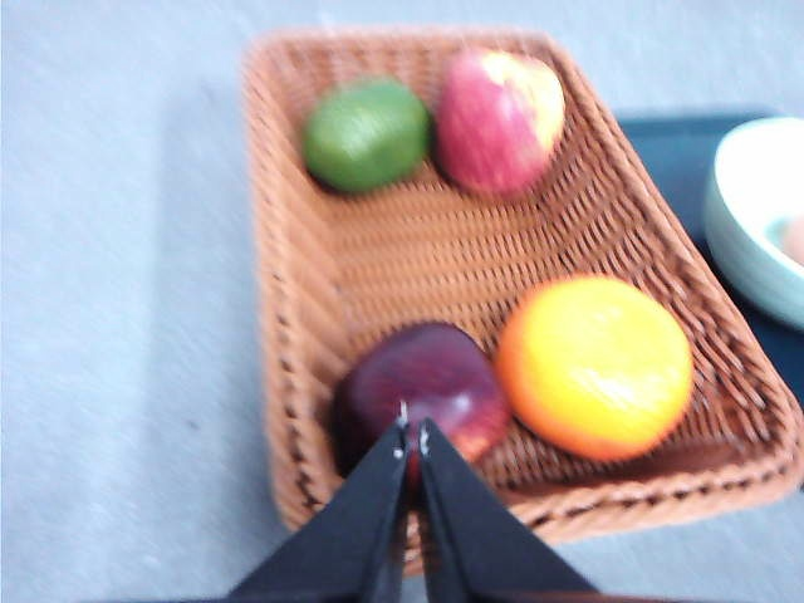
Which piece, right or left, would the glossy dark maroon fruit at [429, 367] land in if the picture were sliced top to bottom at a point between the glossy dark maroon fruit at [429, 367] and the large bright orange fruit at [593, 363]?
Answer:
left
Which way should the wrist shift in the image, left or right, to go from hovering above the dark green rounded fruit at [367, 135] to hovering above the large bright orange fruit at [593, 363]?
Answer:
right
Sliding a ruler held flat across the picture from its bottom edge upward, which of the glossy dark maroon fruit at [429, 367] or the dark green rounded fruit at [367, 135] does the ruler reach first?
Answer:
the glossy dark maroon fruit
